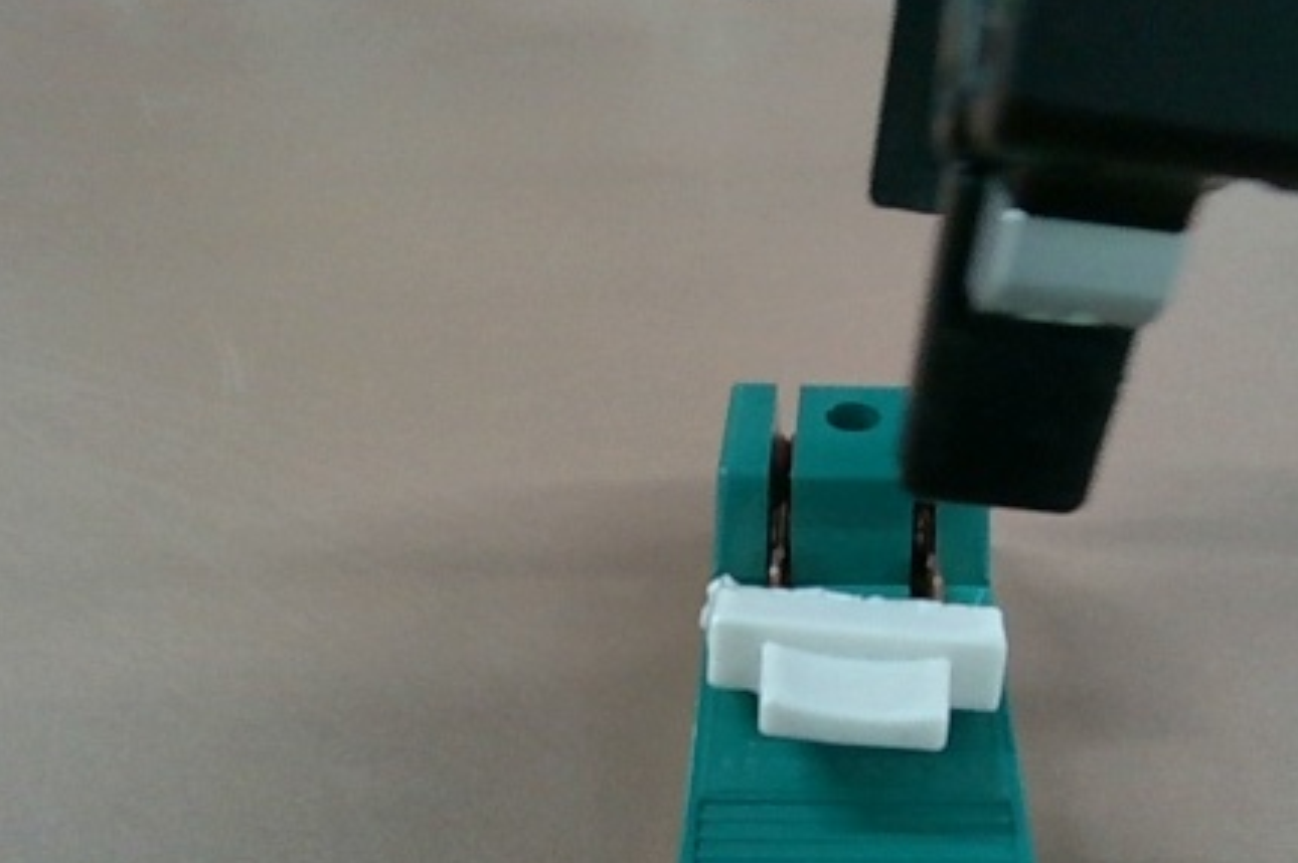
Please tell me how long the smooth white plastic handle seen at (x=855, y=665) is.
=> 3.7 cm.
